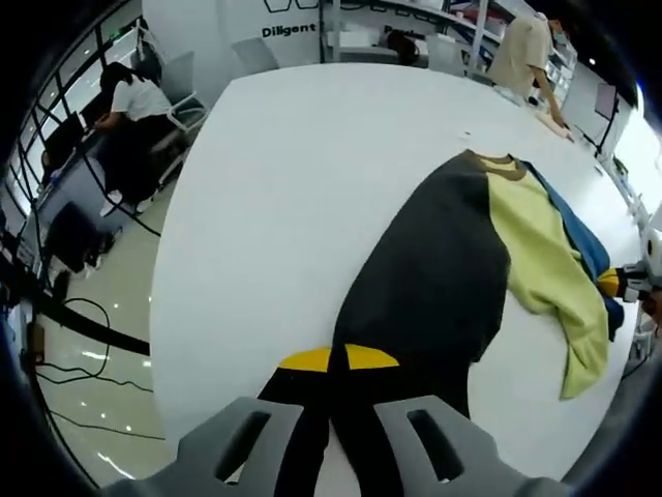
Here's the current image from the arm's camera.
The spot at 381,296 and the white table located at 278,186 sit about 15.5 cm from each other.
Comparing the white table located at 278,186 with the spot at 409,152, the nearer to the camera is the white table located at 278,186.
In camera coordinates, the spot at 381,296 has a depth of 14.3 cm.
